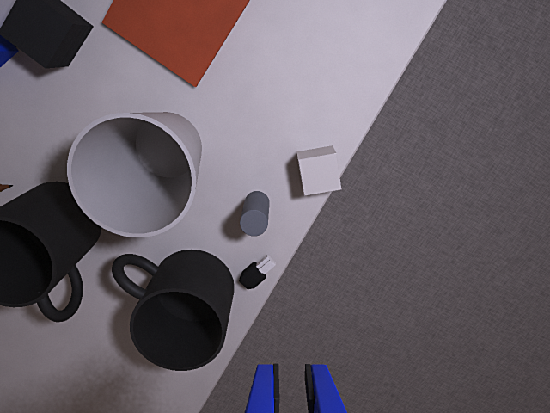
Need depth of the block near (x=319, y=170) from the camera.
[1] 39 centimetres [2] 178 centimetres [3] 83 centimetres [4] 380 centimetres
[1]
In this picture, how far from the camera is the tile near (x=176, y=30)?
[1] 23 centimetres [2] 105 centimetres [3] 63 centimetres [4] 38 centimetres
[4]
Checking: how far is the cup near (x=136, y=171) from the plug near (x=256, y=272)?
[1] 14 centimetres [2] 26 centimetres
[1]
100 centimetres: is the plug near (x=256, y=272) farther than that from the camera?
[1] Yes [2] No
[2]
Check which of the mug near (x=179, y=316) and the cylinder near (x=255, y=213) is farther from the camera.
[1] the cylinder [2] the mug
[2]
Where along the depth axis is the cup near (x=136, y=171), counting from the camera?
[1] 7 centimetres [2] 12 centimetres [3] 22 centimetres [4] 40 centimetres
[4]
From this vantage point, how far off is the spot at (x=530, y=86)?
[1] 51 centimetres [2] 104 centimetres [3] 26 centimetres
[2]
Range to the spot at (x=508, y=231)?
[1] 200 centimetres [2] 115 centimetres [3] 66 centimetres [4] 348 centimetres
[2]
